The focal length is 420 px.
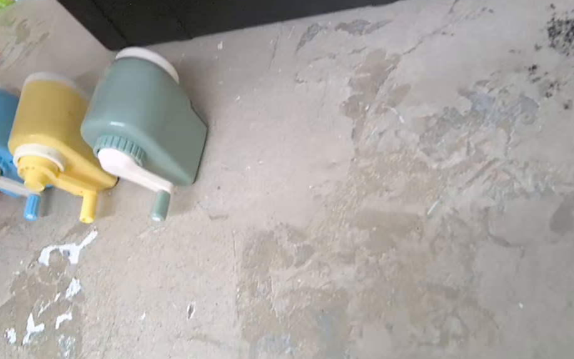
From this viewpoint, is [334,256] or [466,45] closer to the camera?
[334,256]

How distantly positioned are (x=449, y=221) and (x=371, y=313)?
0.067 m

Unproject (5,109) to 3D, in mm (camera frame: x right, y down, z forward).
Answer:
(-240, -56, 335)

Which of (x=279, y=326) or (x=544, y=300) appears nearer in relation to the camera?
(x=544, y=300)

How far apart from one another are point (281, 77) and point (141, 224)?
158 mm

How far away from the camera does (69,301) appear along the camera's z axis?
1.032 feet

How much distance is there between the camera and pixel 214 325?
269 millimetres

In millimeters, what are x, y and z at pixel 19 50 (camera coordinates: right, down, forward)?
(-349, -155, 513)

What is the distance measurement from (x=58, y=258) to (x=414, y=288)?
281 millimetres

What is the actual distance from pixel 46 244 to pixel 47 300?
0.162 ft

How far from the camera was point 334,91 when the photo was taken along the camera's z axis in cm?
32.1

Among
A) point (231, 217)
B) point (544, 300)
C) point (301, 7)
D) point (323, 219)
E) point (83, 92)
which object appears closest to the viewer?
point (544, 300)

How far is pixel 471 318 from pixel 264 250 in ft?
0.408

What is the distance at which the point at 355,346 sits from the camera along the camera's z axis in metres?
0.240

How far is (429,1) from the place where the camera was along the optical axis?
0.330 m

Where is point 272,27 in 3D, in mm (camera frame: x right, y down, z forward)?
(-14, -125, 374)

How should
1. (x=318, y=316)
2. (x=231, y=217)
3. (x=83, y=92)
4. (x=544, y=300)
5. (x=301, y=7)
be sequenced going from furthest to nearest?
(x=301, y=7), (x=83, y=92), (x=231, y=217), (x=318, y=316), (x=544, y=300)

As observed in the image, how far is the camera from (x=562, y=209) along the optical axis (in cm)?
24.0

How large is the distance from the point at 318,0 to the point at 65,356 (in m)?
0.321

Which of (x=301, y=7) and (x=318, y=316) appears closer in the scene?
(x=318, y=316)

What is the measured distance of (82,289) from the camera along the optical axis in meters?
0.315

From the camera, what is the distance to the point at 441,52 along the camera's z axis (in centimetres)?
30.7

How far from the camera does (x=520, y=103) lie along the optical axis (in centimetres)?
27.3
